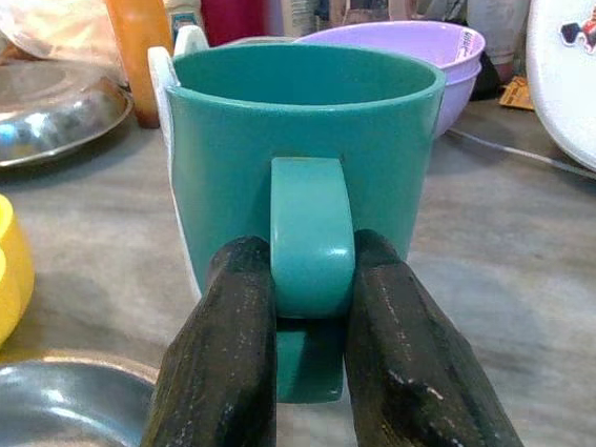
**Question:** Which sits in front relative to the camera, the mug @ (x=304, y=140) or pixel (x=533, y=338)?
A) pixel (x=533, y=338)
B) the mug @ (x=304, y=140)
**Answer:** B

**Question:** Camera-to-pixel (x=192, y=17) range?
A) 2.481 meters
B) 1.144 meters
C) 0.528 meters
**Answer:** C

**Question:** closest to cam between pixel (x=568, y=409) and pixel (x=100, y=219)?
A) pixel (x=568, y=409)
B) pixel (x=100, y=219)
**Answer:** A

**Question:** From where the camera stands, is pixel (x=13, y=150) or pixel (x=477, y=340) closer?
A) pixel (x=477, y=340)
B) pixel (x=13, y=150)
**Answer:** A

